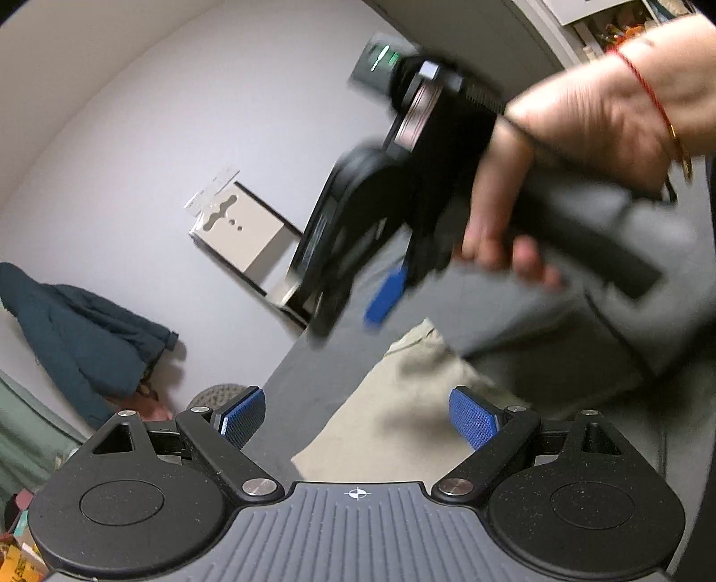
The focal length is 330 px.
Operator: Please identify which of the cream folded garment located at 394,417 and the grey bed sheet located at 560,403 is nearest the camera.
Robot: The grey bed sheet is closer to the camera.
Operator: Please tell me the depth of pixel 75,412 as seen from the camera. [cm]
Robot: Estimated at 103.1 centimeters.
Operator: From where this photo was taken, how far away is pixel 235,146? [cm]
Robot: 155.3 centimeters.
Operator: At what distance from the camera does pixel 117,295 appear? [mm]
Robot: The camera is 1345 millimeters from pixel 117,295.
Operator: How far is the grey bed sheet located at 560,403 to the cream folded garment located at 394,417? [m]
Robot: 0.182 meters or so.
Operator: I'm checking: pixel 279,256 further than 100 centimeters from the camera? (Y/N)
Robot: Y
